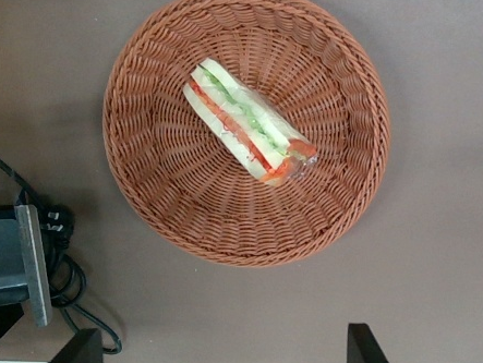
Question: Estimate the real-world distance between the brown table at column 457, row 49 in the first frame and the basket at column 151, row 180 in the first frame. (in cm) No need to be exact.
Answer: Approximately 36 centimetres

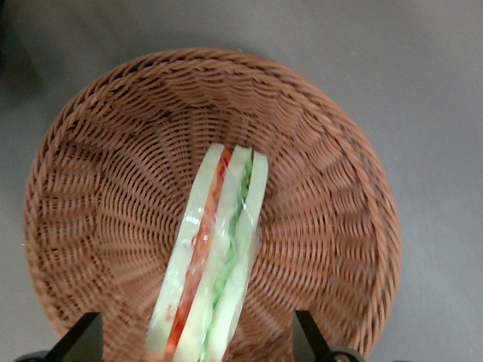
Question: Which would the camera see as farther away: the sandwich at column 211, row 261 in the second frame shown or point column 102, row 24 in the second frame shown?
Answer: Point column 102, row 24 in the second frame shown

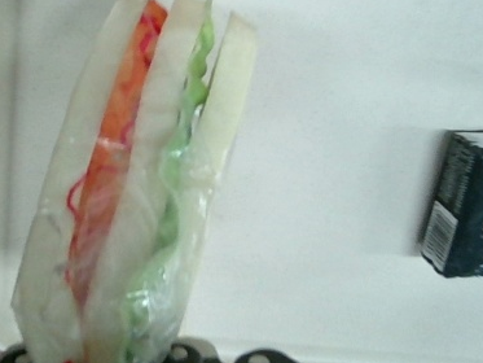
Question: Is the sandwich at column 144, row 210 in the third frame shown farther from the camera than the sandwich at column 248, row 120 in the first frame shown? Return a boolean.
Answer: False

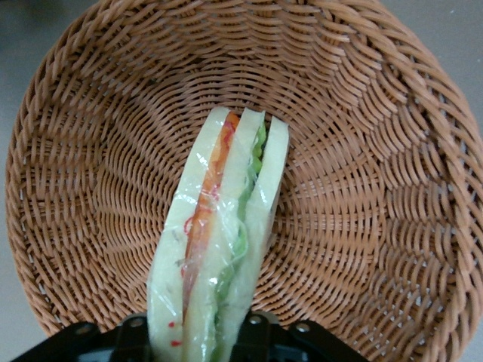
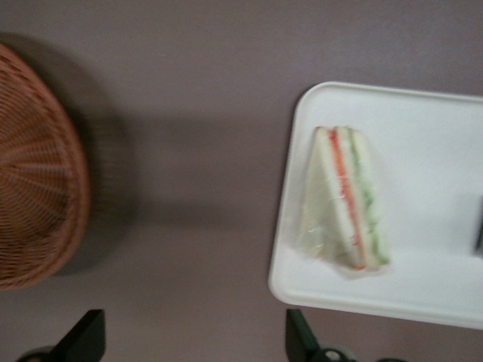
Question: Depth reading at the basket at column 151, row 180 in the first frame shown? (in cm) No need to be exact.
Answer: Approximately 49 centimetres

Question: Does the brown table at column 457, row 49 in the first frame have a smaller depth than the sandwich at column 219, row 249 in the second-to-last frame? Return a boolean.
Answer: False

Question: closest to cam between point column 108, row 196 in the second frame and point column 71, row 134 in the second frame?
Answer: Point column 71, row 134 in the second frame

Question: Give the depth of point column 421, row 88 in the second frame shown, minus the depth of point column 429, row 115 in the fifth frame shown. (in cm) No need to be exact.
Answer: -7 centimetres

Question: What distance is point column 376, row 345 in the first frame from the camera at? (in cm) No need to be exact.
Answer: Approximately 13 centimetres

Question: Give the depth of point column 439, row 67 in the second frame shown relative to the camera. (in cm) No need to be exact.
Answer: Approximately 25 centimetres

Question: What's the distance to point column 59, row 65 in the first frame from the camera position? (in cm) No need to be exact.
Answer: Approximately 49 centimetres

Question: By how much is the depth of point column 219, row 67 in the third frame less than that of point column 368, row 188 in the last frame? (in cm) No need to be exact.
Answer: 17 centimetres

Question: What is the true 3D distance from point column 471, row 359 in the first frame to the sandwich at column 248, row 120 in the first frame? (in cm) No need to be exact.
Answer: Approximately 46 centimetres

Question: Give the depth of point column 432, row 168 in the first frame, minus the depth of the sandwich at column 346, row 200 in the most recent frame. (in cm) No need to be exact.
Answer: 16 centimetres

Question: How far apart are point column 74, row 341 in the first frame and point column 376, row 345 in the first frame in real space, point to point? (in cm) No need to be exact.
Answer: Approximately 9 centimetres

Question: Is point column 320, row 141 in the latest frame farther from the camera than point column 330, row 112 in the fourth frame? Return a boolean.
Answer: True

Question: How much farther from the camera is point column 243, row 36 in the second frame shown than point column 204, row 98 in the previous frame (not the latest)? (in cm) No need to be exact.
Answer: 7 centimetres

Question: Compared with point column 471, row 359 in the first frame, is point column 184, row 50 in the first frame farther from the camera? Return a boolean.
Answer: False

